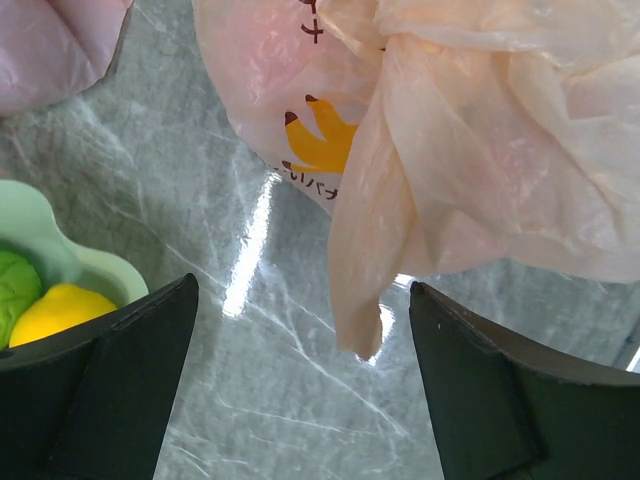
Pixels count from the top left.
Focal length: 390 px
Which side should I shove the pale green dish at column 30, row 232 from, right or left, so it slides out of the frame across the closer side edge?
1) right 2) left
1
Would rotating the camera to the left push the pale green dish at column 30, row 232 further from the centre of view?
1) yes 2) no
2
